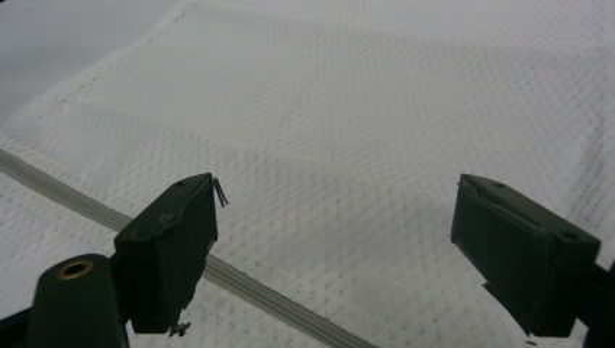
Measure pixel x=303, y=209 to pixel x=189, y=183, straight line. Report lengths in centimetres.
Looks like 9.6 centimeters.
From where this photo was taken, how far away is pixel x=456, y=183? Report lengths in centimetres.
17.9 centimeters from the camera.
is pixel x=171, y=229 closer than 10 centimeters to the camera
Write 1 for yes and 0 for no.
1
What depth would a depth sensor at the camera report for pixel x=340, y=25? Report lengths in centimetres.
Looks like 28.4 centimeters.
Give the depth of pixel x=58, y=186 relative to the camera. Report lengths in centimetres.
Estimated at 20.4 centimeters.
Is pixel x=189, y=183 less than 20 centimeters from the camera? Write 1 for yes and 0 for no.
1
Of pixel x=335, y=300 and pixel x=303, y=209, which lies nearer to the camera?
Pixel x=335, y=300 is closer.
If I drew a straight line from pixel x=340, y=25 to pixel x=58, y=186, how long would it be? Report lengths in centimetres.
approx 25.2 centimeters
